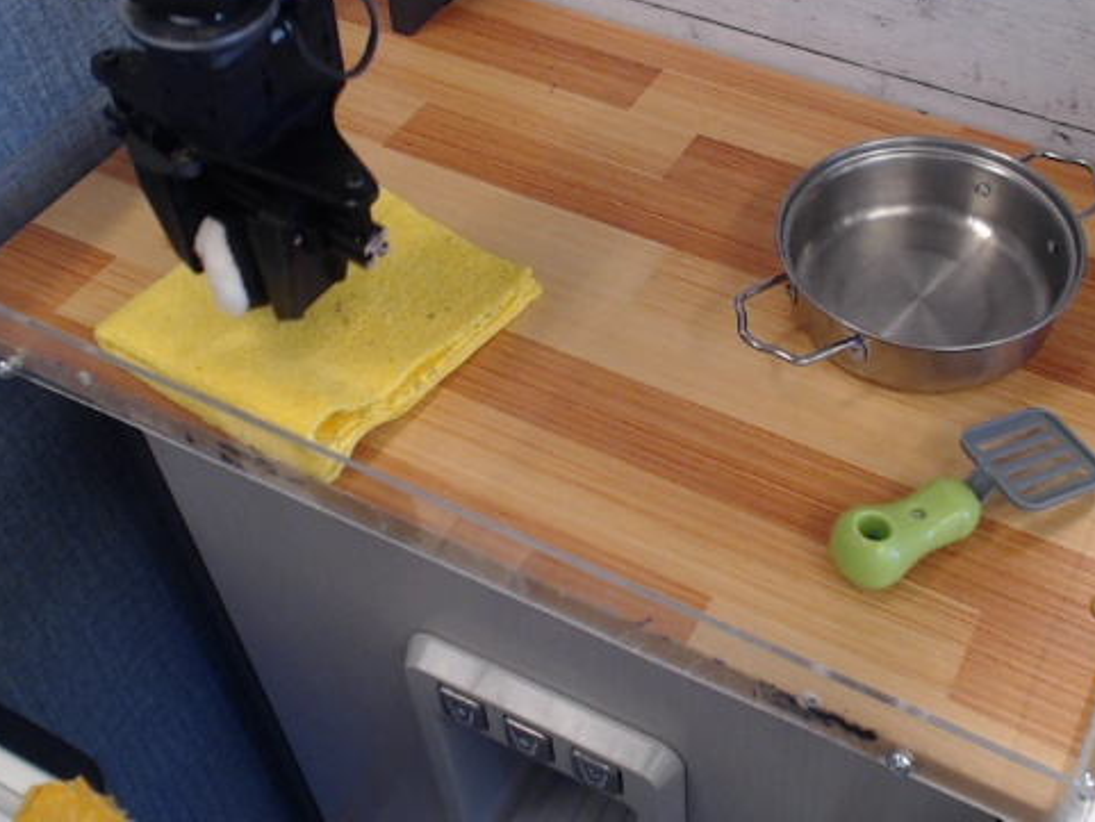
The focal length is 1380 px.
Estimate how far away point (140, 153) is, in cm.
40.9
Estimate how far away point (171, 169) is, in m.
0.413
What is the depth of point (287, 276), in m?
0.411
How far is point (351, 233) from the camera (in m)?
0.397
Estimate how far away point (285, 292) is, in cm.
42.0
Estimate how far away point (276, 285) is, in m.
0.420
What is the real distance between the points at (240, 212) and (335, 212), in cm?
6.7
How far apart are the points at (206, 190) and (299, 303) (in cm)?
4.9
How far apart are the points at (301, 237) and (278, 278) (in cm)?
2.4
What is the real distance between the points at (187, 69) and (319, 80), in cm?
4.3
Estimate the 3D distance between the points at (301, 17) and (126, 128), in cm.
8.1
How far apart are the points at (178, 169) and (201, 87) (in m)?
0.051
